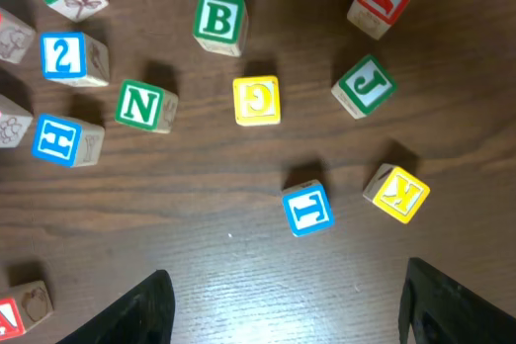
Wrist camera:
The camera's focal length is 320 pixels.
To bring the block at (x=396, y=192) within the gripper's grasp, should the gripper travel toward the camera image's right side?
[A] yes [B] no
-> [A] yes
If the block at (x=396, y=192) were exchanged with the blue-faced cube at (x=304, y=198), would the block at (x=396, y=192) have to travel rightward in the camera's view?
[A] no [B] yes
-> [A] no
